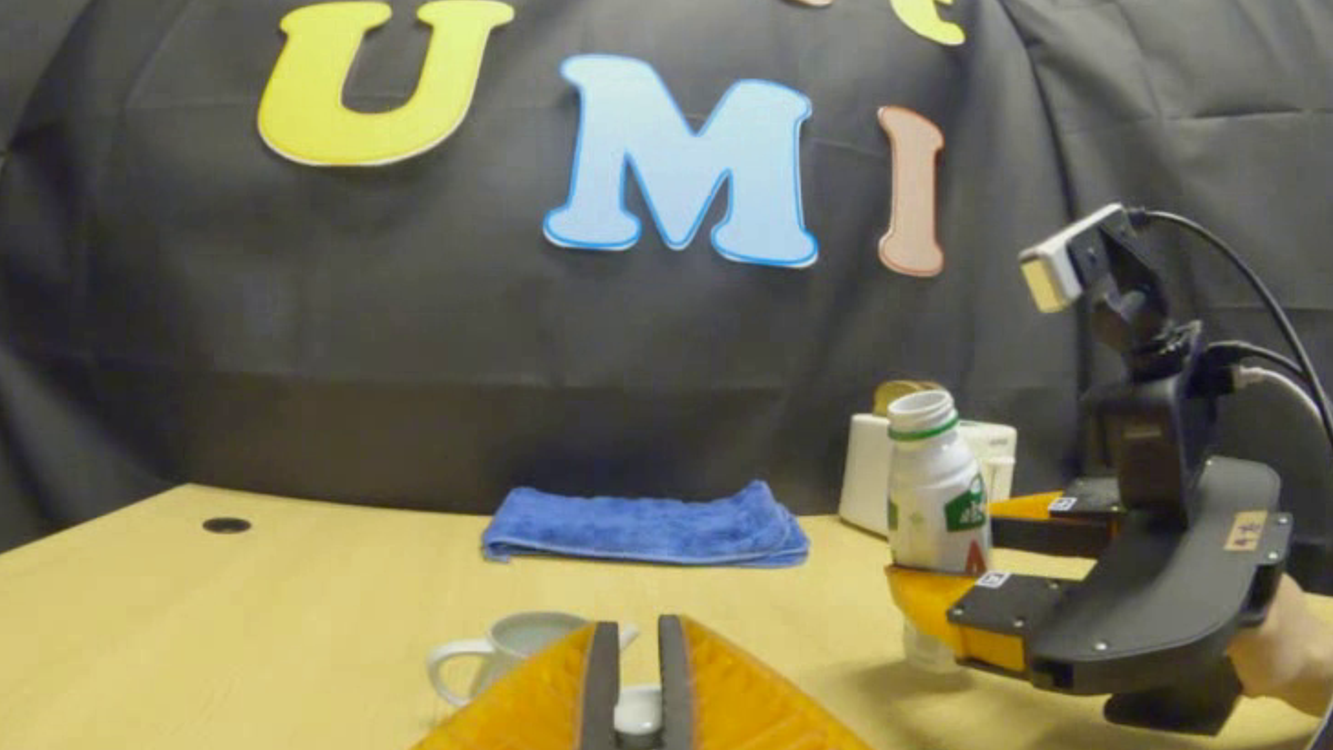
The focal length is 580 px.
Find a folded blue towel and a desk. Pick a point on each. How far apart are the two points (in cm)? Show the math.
Folded blue towel: at (642, 525), depth ~ 64.4 cm
Desk: at (185, 650), depth ~ 28.8 cm
Difference across the image ~ 34.1 cm
Depth difference = 64.4 - 28.8 = 35.6 cm
Distance = sqrt(difference across the image**2 + depth difference**2) = sqrt(34.1**2 + 35.6**2) = 49.3 cm
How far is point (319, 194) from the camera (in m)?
0.644
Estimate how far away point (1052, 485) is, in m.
0.750
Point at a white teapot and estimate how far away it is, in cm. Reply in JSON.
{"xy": [496, 648], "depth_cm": 28.2}
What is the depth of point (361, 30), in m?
0.665
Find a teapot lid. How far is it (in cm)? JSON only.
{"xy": [639, 710], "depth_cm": 9.6}
